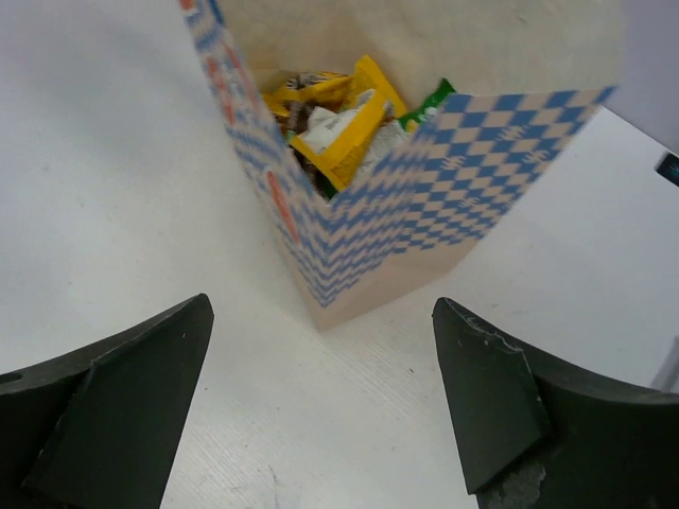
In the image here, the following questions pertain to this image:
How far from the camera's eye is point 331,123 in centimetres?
35.3

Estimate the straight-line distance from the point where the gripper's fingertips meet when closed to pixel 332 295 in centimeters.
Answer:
15.2

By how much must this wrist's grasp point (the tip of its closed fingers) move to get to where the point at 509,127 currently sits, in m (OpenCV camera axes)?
(0.088, -0.080, 0.048)

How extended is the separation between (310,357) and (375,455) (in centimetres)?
10.9

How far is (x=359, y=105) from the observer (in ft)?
1.224

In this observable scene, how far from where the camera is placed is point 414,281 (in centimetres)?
41.8

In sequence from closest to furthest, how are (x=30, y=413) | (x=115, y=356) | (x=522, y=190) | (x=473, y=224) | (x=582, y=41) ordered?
(x=30, y=413) → (x=115, y=356) → (x=582, y=41) → (x=522, y=190) → (x=473, y=224)

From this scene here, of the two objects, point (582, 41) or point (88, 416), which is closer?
point (88, 416)

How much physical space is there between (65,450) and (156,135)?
48.0cm

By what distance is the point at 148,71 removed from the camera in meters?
0.507

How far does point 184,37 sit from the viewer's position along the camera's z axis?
522 mm

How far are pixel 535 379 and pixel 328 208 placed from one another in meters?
0.099

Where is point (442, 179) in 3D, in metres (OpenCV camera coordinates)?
(0.059, -0.046, 0.238)

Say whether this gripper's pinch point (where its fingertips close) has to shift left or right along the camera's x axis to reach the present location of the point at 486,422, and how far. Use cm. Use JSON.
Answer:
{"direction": "right", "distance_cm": 4.1}

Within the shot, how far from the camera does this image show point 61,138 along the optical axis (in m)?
0.480

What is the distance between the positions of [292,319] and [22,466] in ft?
1.186

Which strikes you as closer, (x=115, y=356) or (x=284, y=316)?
(x=115, y=356)

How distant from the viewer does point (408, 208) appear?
266 mm

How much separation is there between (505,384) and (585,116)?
6.44 inches

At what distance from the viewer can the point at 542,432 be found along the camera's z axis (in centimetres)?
7.1

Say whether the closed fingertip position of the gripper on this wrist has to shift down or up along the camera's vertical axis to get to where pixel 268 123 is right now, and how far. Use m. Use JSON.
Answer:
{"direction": "up", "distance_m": 0.075}

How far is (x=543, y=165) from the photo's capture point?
23.6 cm

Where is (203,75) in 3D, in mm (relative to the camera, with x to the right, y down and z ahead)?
(-167, -227, 506)

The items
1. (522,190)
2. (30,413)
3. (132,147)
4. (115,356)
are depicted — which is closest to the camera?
(30,413)

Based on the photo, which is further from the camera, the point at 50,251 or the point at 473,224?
the point at 50,251

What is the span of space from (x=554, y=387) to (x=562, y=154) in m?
0.492

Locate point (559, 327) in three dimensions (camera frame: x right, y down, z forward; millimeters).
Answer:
(227, 68, 425)
